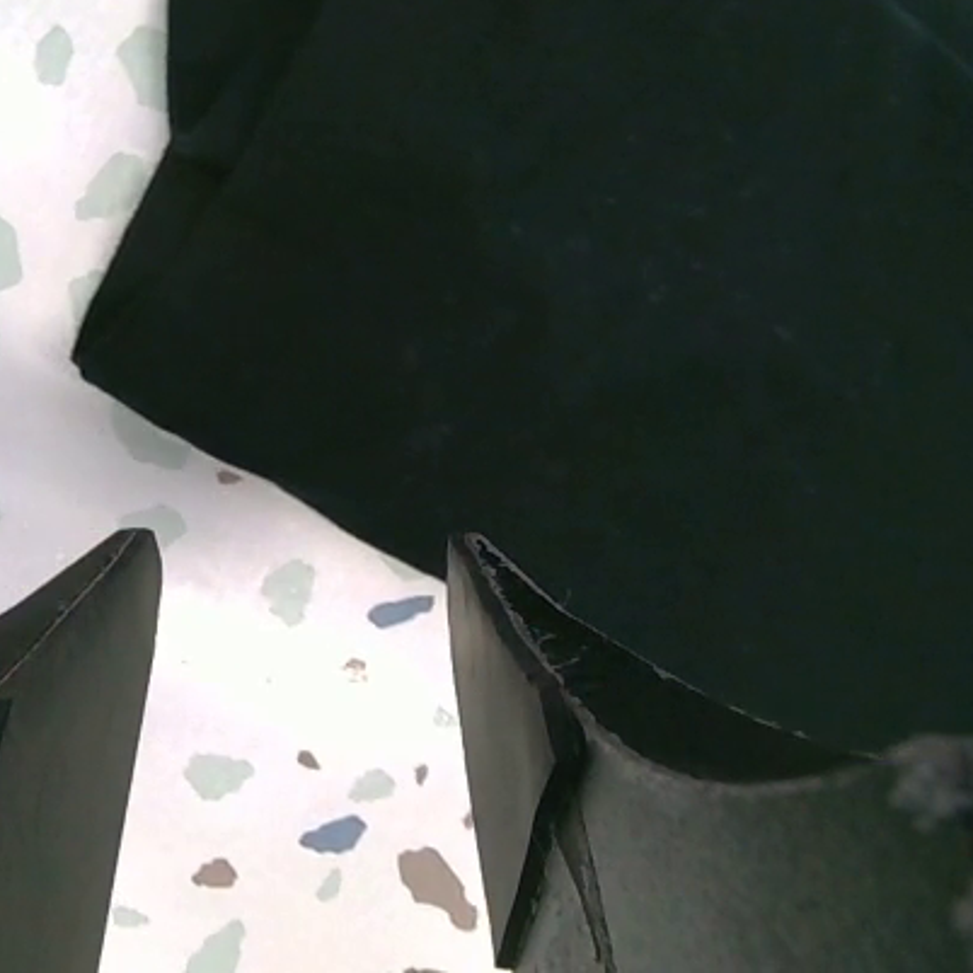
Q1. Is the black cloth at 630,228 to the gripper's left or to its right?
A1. right

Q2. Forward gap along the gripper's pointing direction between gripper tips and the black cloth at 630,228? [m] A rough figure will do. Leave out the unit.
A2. 0.10

